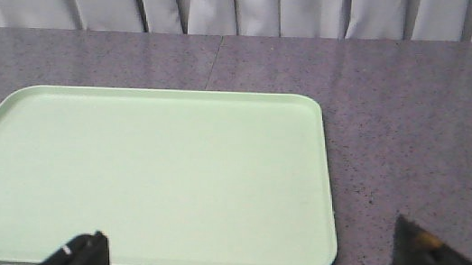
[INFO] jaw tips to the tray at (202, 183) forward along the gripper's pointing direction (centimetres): 28.6
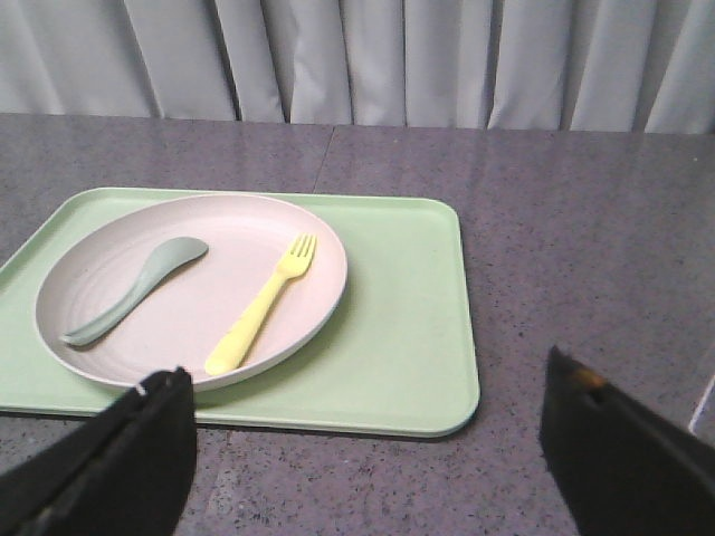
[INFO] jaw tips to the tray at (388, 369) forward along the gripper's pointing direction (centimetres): 22.5
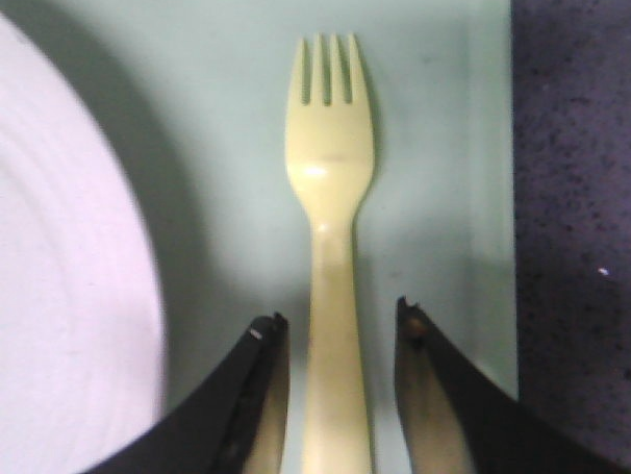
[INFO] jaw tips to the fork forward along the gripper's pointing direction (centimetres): 4.8
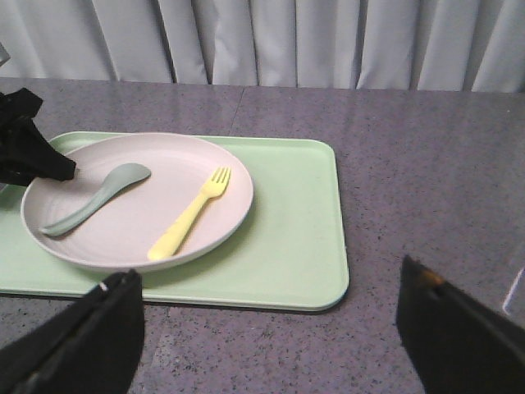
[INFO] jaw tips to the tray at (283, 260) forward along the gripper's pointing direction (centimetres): 23.4
